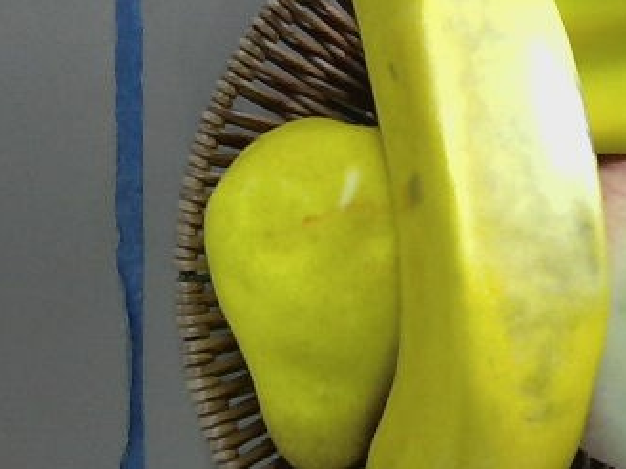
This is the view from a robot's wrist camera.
range offset pixel <151, 275> behind pixel <499, 271>: 12.4 cm.
range to pixel <134, 203>: 29.8 cm.
pixel <4, 82> depth estimate: 30.5 cm.
distance from camera to pixel <602, 456>: 21.0 cm.
camera proximity pixel <10, 14> vs pixel <491, 183>: Pixel <491, 183>.
real distance pixel <134, 203> to pixel <602, 456>: 16.7 cm.
